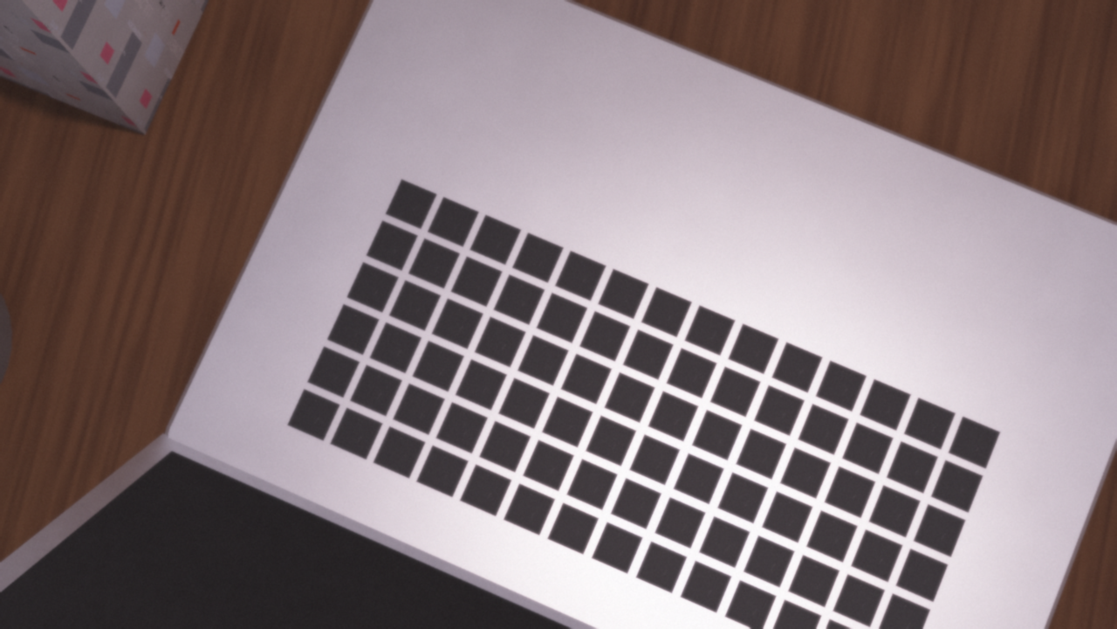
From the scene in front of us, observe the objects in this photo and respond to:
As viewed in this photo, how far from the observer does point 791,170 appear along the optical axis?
0.70 m

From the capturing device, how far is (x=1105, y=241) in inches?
27.37

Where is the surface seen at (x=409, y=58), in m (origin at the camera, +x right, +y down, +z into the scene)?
(-0.062, -0.107, 0.715)

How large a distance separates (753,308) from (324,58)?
212 millimetres

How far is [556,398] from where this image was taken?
0.69 m

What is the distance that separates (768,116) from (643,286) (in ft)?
0.29

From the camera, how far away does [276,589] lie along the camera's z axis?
0.61m

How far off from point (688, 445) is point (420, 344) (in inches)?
4.55

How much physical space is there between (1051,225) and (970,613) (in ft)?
0.53

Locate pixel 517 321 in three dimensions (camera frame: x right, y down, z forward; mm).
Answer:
(-16, 3, 694)

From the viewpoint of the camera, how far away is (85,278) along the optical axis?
714mm

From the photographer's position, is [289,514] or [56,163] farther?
[56,163]

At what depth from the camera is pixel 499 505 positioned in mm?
680

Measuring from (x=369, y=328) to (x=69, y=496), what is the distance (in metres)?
0.14

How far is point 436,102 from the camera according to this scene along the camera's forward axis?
71.2 centimetres

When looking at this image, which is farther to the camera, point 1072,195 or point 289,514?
point 1072,195

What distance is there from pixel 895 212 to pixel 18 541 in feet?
1.25

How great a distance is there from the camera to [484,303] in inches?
27.36

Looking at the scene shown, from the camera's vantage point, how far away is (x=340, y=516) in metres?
0.68

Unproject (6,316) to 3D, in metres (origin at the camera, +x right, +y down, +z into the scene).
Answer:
(-0.228, 0.001, 0.707)
